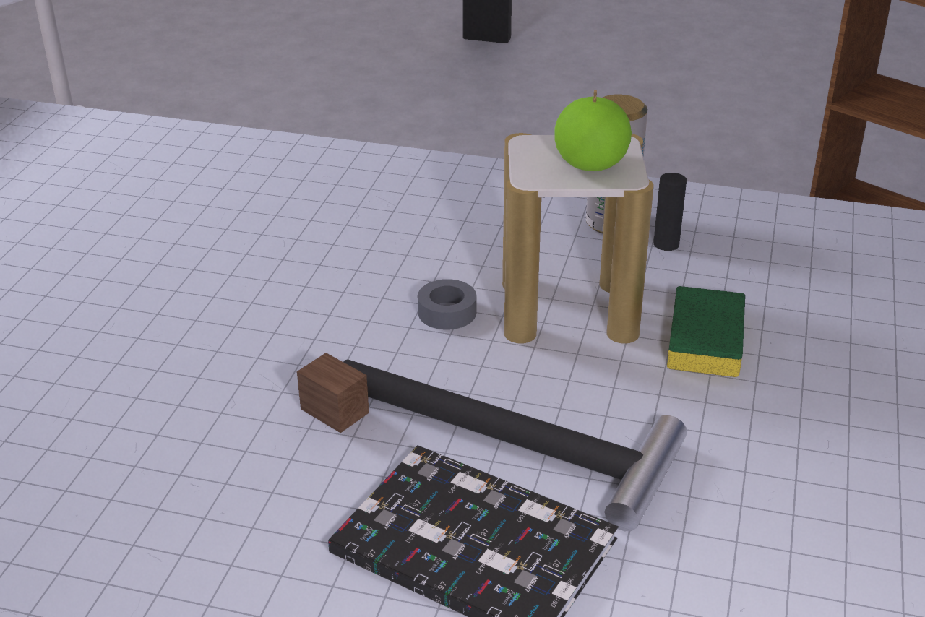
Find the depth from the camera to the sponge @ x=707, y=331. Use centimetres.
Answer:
Depth: 106.5 cm.
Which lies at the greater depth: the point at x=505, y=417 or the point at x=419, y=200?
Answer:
The point at x=419, y=200 lies farther out.
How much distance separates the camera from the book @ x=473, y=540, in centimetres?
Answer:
Roughly 88.3 cm from the viewpoint.
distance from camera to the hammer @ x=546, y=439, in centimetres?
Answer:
Its depth is about 95.9 cm.
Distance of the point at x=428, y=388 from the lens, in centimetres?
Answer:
100.4 cm or so.
